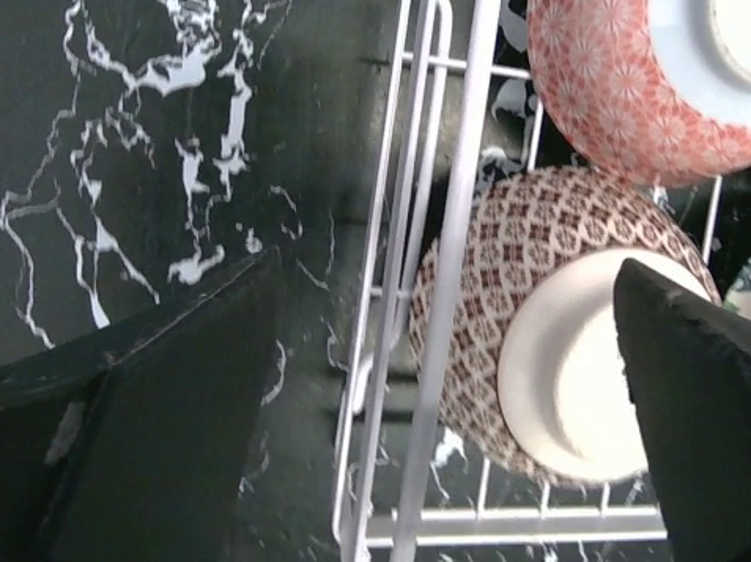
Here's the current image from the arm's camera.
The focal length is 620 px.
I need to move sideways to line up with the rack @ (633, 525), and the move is 3.6 inches to the right.
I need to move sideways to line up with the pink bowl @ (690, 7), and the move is 2.7 inches to the right.
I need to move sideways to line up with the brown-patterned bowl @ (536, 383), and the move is 1.0 inches to the right.
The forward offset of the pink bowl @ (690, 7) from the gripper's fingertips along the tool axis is 2.7 inches.
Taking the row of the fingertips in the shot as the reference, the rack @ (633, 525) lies below it.
